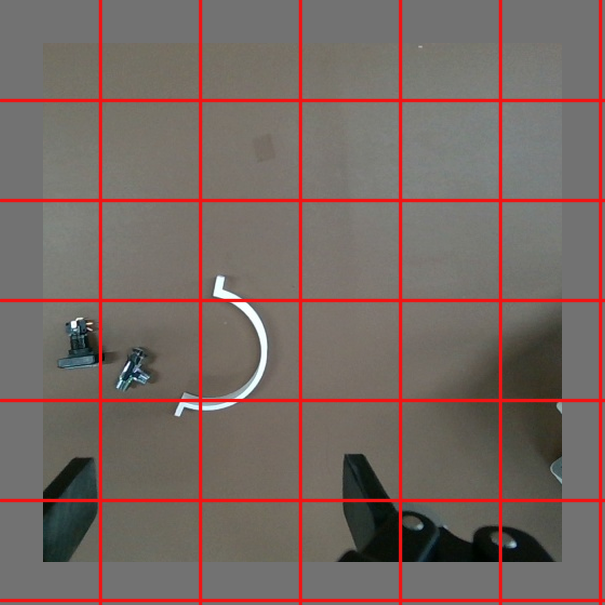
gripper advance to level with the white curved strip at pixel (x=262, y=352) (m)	0.38
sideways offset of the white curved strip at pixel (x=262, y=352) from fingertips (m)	right: 0.03
